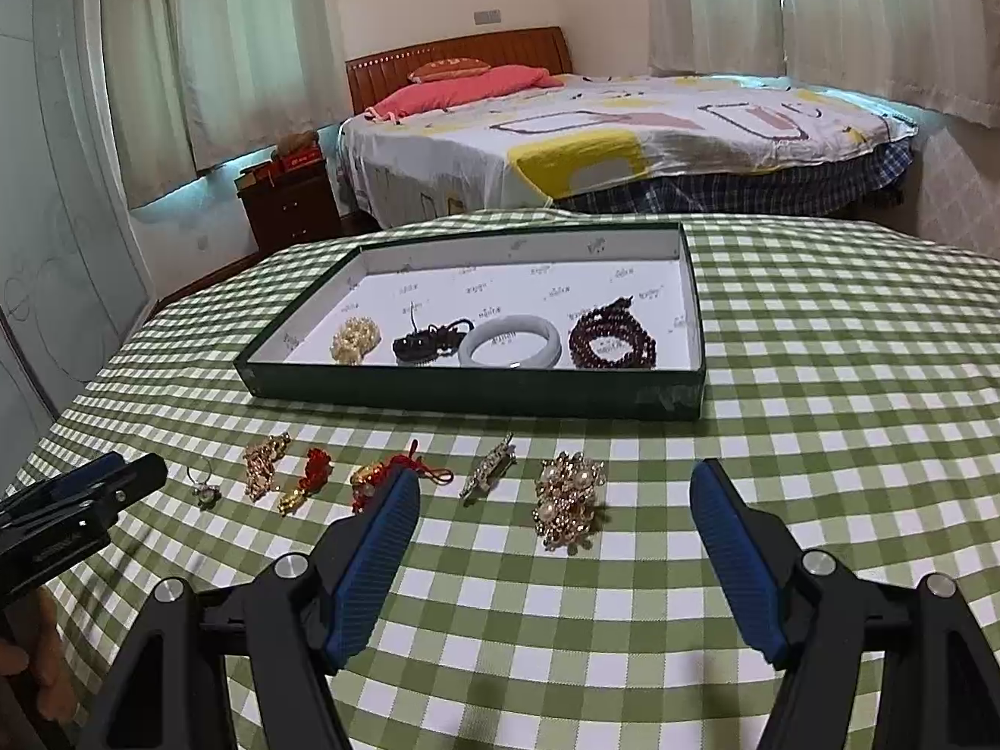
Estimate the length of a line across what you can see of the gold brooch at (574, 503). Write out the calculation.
Physical size ≈ 2.7 cm
Endpoints: (538, 497), (596, 507)
Size in pixels = √((596 − 538)² + (507 − 497)²) = 59 px
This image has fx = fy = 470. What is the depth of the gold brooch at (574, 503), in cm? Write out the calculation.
Distance from the camera = focal length × physical size / size in pixels = 470 × 2.7 / 59 = 21.5 cm
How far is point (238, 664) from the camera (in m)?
0.14
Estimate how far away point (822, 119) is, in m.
1.01
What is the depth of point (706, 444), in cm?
23.0
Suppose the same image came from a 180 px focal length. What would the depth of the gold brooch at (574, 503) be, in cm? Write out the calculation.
Distance from the camera = focal length × physical size / size in pixels = 180 × 2.7 / 59 = 8.2 cm
